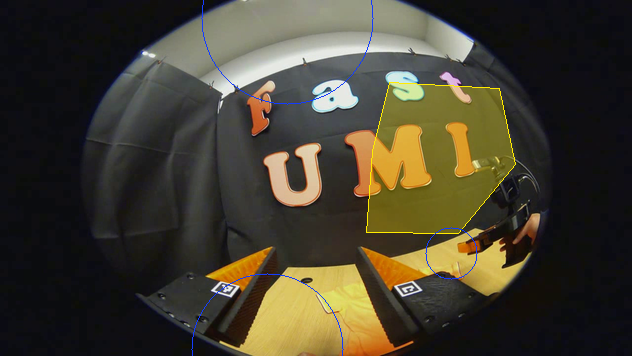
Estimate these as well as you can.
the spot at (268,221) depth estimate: 77.7cm.
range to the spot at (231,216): 81.6cm.
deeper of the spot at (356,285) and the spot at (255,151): The spot at (255,151).
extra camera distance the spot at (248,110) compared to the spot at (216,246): 16.9cm.
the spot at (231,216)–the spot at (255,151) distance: 45.4cm.
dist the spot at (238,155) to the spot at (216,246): 62.1cm.
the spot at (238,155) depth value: 84.3cm.
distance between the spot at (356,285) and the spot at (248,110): 123.0cm.
